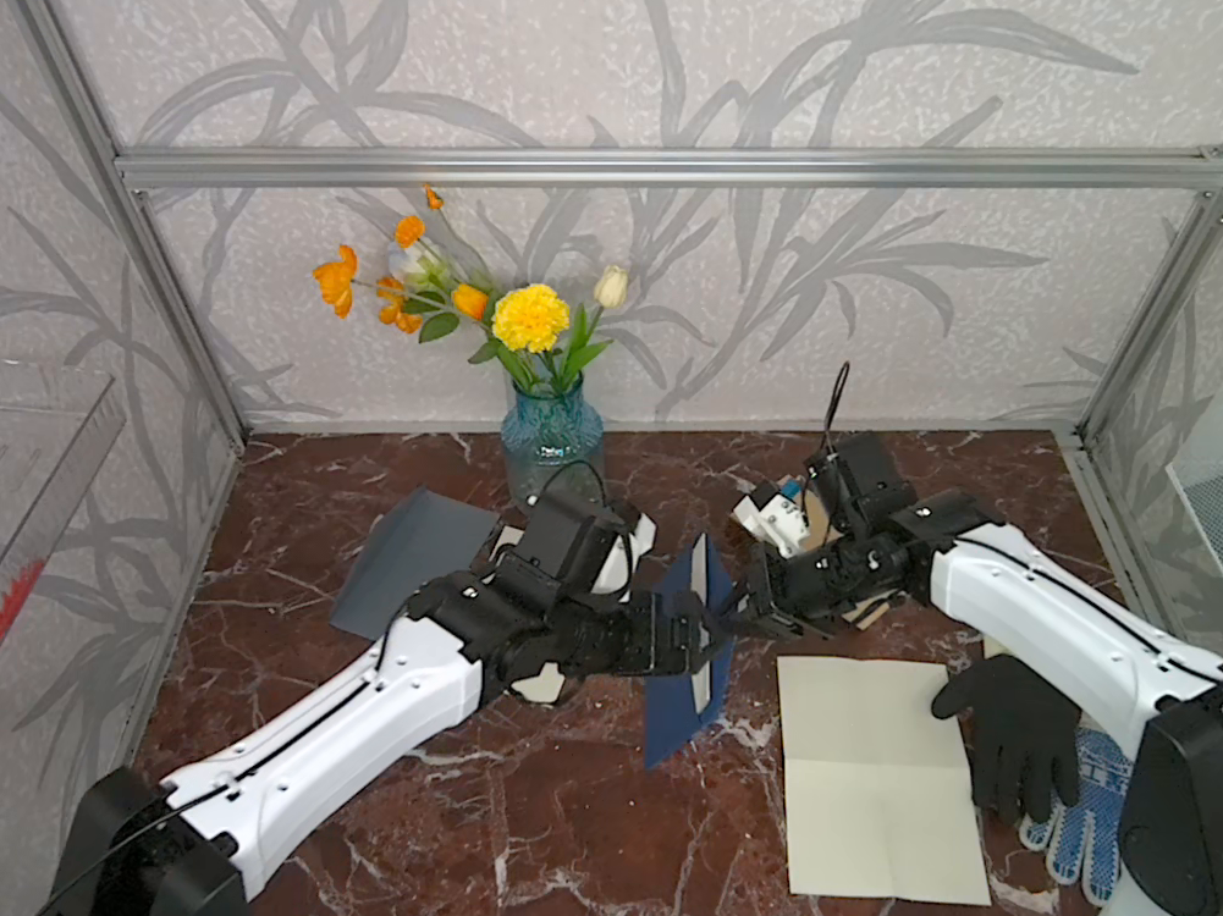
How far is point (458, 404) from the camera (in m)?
1.25
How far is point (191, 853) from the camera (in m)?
0.45
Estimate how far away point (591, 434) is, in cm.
106.7
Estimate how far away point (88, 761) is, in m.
0.94
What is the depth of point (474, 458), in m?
1.21
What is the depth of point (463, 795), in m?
0.92
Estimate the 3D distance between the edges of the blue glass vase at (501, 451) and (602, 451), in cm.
12.0
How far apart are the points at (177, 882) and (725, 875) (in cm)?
56.9
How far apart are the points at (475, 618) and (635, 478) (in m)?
0.62
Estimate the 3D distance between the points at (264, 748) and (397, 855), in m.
0.45
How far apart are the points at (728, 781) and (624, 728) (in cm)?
12.1
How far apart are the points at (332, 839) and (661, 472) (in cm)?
58.7
